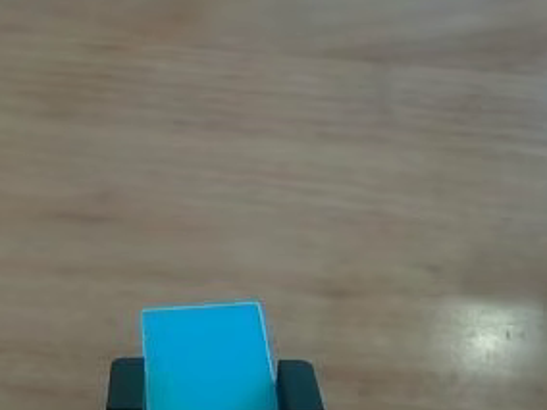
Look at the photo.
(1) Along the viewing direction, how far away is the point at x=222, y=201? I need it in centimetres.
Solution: 25.1
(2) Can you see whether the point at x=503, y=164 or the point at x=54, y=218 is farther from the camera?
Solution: point at x=503, y=164
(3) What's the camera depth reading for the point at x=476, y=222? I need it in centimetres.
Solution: 25.6
